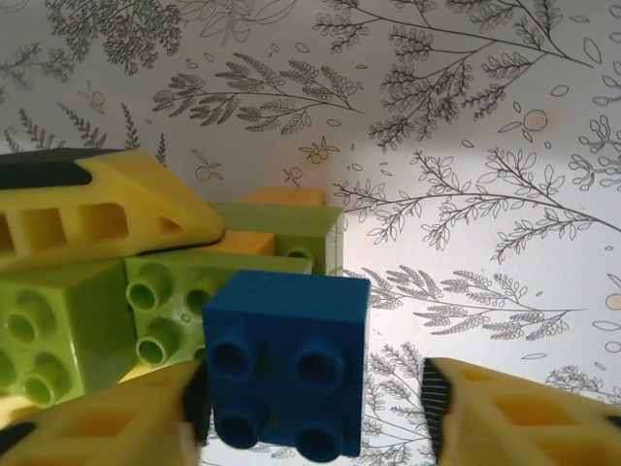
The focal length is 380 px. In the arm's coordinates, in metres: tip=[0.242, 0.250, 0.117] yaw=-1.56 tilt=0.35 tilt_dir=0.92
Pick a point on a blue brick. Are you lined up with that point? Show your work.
Blue brick: at (287, 375)
Going straight down, the gripper lands at: (318, 377)
Error right in the picture ≈ -0.001 m
Error up in the picture ≈ 0.012 m
Picture right, in the arm's axes = (cos(yaw), sin(yaw)) = (cos(-1.56), sin(-1.56)) = (0.011, -1.000)
Picture up, in the arm's axes = (-sin(yaw), cos(yaw)) = (1.000, 0.011)
Move = error right · picture right + error up · picture up = -0.001 · (0.011, -1.000) + 0.012 · (1.000, 0.011) = (0.012, 0.001) m
New position = tip + move = (0.242, 0.250) + (0.012, 0.001) = (0.254, 0.251) m
Length of the move = √(0.012² + 0.001²) = 0.012 m
Lined up (within 0.02 m)? 0.012 < 0.02, so yes
